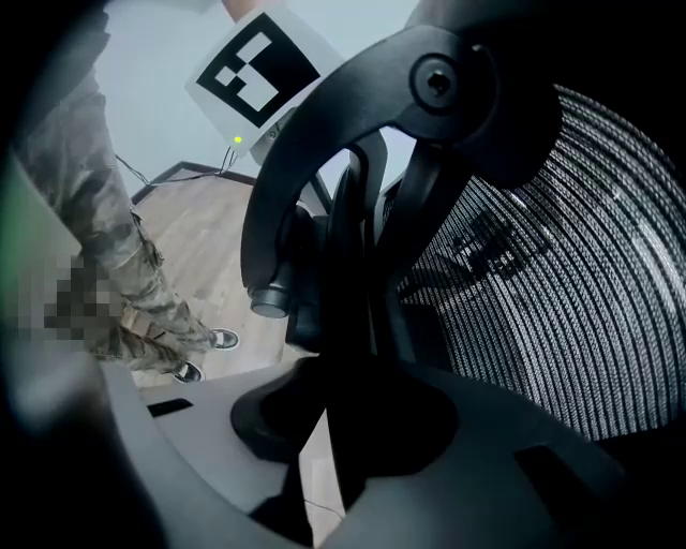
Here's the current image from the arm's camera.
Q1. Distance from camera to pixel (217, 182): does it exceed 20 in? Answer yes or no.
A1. Yes

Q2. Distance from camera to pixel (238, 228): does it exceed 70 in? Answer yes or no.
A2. No

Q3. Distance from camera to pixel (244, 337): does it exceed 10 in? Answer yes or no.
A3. Yes

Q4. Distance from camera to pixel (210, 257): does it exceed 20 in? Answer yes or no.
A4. Yes

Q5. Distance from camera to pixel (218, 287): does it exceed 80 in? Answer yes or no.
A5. No

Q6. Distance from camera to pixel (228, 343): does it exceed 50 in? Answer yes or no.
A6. No

